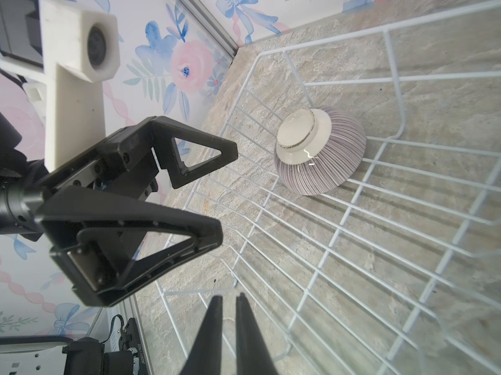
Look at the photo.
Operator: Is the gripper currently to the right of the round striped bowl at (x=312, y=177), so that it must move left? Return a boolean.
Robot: False
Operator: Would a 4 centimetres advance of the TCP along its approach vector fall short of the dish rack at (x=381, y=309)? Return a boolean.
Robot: True
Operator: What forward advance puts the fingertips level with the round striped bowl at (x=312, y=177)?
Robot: ~15.3 centimetres
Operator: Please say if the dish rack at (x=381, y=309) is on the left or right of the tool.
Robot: Right
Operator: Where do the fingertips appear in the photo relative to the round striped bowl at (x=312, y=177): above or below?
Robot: Below
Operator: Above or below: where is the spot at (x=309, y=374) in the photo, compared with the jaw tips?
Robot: Below
